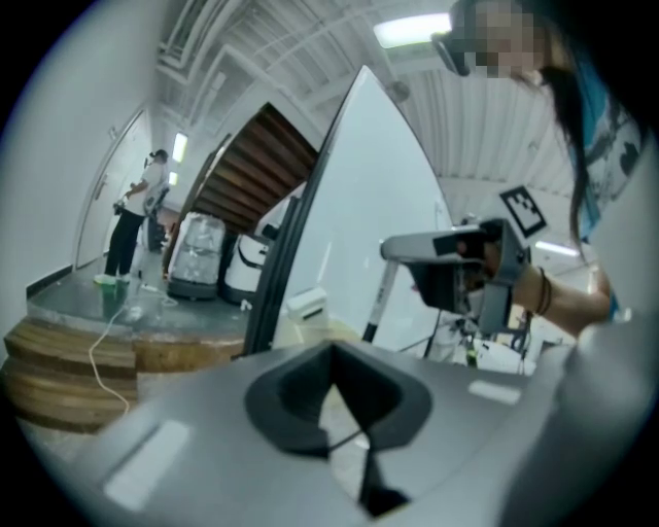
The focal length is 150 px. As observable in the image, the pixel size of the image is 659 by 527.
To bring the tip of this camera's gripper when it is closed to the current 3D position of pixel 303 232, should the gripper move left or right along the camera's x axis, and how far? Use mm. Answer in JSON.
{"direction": "left", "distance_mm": 52}

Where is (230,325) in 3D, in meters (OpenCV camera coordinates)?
(-1.045, 0.655, 1.387)

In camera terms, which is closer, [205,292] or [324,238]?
[324,238]

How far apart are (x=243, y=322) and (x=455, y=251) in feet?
6.395

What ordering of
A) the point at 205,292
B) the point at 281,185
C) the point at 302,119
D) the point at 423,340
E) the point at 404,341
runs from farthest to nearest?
the point at 281,185, the point at 205,292, the point at 302,119, the point at 423,340, the point at 404,341

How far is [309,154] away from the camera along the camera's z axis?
1999 millimetres

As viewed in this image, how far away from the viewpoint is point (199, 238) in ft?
5.425

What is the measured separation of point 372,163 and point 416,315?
0.621m

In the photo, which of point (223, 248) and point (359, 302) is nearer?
point (359, 302)

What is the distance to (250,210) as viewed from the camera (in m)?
2.593

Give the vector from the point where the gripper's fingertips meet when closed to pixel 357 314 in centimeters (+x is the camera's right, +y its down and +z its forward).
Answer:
(5.5, 6.6, 23.7)

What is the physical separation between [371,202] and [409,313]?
455mm

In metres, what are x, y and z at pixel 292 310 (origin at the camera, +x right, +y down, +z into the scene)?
(-0.048, 0.060, 0.189)

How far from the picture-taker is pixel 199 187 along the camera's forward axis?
1952mm

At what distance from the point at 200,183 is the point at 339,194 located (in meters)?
2.990

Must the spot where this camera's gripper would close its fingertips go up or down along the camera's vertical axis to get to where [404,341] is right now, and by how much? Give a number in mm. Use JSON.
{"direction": "down", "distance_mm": 268}

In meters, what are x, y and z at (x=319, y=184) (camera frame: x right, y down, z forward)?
(-0.019, -0.136, 0.252)

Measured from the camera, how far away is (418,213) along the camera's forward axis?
53.0 centimetres

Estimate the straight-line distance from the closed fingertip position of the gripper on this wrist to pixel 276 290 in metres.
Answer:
0.137

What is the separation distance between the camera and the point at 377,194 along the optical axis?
1.165 feet

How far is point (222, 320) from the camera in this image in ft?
4.664

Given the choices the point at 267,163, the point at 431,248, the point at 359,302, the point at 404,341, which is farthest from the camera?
the point at 267,163

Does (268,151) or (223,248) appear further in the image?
(223,248)

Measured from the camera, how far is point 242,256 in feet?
6.553

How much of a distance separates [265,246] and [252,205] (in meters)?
0.963

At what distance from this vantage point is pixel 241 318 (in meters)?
1.642

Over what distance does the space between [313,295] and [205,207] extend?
9.921ft
